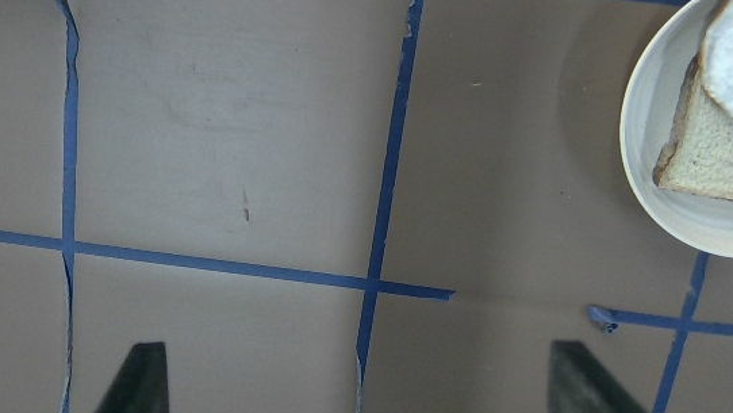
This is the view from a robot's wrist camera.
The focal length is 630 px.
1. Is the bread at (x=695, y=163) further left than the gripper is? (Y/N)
N
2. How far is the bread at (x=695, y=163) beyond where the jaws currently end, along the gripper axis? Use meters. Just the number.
0.272
